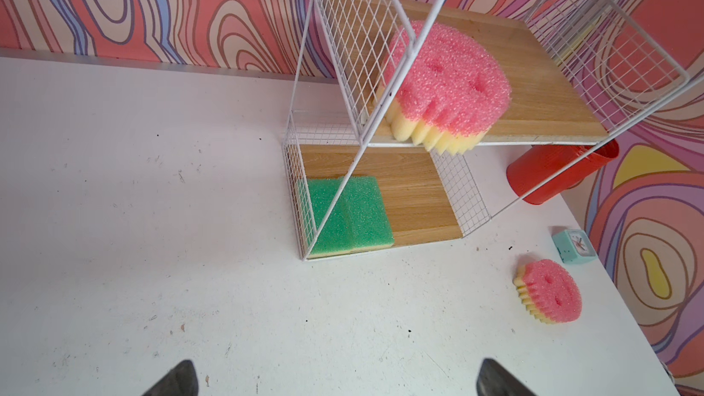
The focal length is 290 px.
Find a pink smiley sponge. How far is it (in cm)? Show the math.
Pixel: (548, 288)
Endpoints: (524, 303), (574, 281)
Size in the image = √((574 − 524)² + (303 − 281)²) = 55 px
Real size ≈ 9.9 cm
Depth = focal length × real size / size in the image = 290 × 9.9 / 55 = 52.2 cm
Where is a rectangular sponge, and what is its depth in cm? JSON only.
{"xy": [357, 226], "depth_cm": 42.9}
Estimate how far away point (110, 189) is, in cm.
38.1
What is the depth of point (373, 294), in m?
0.42
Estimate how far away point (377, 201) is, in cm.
45.9
